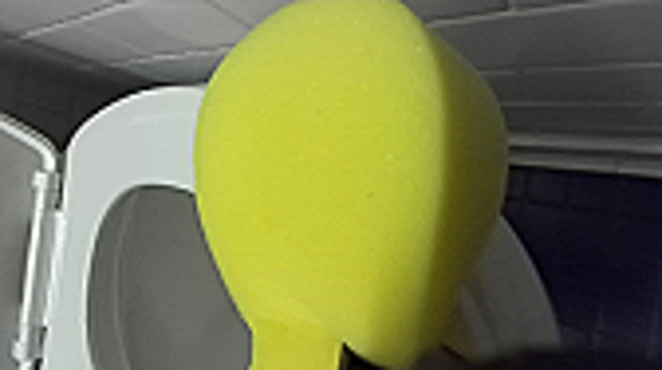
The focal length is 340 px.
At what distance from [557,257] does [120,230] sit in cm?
56.1

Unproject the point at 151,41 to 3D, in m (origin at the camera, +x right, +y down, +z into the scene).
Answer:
(-0.167, -0.145, 0.336)

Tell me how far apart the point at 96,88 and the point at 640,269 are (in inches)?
34.23

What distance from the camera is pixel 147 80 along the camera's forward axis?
19.49 inches

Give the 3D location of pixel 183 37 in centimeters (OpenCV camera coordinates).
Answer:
(-12.6, -13.8, 31.3)

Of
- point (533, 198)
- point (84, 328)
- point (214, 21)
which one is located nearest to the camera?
point (214, 21)

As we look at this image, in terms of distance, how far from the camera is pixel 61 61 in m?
0.468

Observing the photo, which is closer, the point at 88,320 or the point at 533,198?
the point at 88,320

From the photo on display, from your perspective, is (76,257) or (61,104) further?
(61,104)

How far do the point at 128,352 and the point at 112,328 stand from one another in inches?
1.44

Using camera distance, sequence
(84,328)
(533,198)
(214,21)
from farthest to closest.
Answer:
(533,198) → (84,328) → (214,21)

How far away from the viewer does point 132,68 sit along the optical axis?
44.8 centimetres

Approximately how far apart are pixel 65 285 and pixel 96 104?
0.408m

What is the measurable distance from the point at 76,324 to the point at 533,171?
0.605 metres

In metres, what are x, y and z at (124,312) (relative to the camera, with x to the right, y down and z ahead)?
(-0.234, 0.148, 0.407)

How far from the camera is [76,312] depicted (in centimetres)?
36.1

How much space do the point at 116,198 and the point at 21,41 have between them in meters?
0.254

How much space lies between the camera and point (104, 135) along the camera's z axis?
0.346 m

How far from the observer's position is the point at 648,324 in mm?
413

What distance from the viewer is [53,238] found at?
0.381 m

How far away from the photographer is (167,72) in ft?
1.443

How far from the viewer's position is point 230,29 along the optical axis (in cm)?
28.2
